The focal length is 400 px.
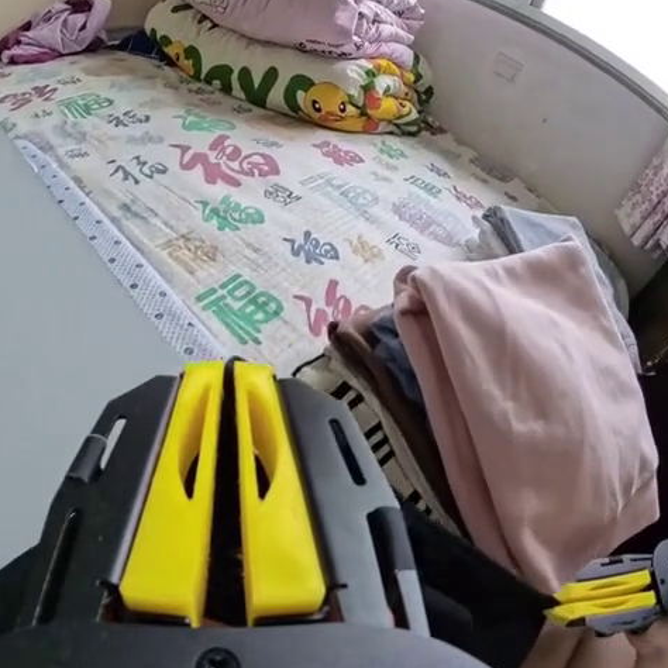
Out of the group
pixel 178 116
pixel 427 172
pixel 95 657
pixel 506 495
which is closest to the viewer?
pixel 95 657

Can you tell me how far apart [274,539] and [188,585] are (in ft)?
0.060

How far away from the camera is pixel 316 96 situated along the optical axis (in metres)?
1.082

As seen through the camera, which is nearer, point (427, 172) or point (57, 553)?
point (57, 553)

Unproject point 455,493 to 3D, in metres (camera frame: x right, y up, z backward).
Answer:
(0.146, -0.176, -0.428)

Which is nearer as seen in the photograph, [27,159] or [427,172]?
[27,159]

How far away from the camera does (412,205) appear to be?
3.148ft

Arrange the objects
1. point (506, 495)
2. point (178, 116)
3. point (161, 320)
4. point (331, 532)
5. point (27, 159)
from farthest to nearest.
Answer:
point (178, 116) > point (27, 159) > point (161, 320) > point (506, 495) > point (331, 532)

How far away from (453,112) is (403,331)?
148.3cm

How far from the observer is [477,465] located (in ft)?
1.381

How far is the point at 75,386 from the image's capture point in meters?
0.378

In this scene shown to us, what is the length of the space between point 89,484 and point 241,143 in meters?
1.010

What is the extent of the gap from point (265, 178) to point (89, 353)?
1.870 ft

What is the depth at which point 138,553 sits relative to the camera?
58 mm

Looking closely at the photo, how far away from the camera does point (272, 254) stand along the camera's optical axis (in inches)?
25.54

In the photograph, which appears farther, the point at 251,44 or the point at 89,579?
the point at 251,44

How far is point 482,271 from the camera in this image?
47.7 cm

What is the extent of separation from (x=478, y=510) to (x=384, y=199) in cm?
72.2

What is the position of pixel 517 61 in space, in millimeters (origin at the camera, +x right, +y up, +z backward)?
(770, 1027, -1278)

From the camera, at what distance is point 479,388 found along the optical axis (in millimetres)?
408

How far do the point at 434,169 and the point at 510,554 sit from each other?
1.129 metres

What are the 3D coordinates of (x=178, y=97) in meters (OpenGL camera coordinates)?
(-0.444, 0.753, -1.053)

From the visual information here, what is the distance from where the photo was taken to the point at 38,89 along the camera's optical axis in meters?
0.921
